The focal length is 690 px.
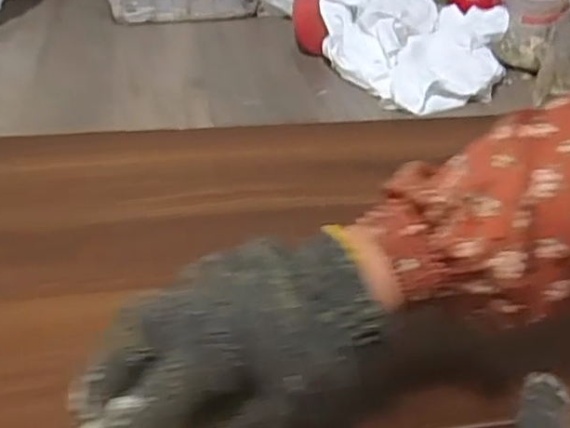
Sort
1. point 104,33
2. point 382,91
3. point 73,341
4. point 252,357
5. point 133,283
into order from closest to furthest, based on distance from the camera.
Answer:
point 252,357
point 73,341
point 133,283
point 382,91
point 104,33

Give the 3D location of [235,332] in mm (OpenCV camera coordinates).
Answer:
(-21, 50, 299)

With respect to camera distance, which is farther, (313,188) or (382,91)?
(382,91)

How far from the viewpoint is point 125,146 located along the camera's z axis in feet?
1.97

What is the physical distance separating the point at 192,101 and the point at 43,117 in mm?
183

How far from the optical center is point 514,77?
94.7 centimetres

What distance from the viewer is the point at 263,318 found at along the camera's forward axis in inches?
11.93

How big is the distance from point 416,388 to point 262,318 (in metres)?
0.14

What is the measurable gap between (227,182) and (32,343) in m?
0.21

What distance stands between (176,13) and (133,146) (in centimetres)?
52.1

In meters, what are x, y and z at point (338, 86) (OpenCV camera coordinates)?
(0.072, -0.172, 0.906)

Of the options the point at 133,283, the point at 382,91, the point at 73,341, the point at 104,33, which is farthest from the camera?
the point at 104,33

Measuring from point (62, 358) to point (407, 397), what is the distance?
195 mm

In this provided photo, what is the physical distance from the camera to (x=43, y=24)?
103.7 centimetres

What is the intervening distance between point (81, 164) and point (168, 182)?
7.7 centimetres

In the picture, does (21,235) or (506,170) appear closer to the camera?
(506,170)

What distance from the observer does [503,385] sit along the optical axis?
0.40 meters

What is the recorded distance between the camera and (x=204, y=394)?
301 millimetres

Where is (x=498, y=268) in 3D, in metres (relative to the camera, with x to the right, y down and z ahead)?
(0.096, 0.024, 0.316)

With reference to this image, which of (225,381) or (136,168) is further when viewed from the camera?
(136,168)

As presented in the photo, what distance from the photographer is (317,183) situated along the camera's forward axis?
56.0 cm

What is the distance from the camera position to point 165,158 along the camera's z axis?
1.923 ft

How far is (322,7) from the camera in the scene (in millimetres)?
934
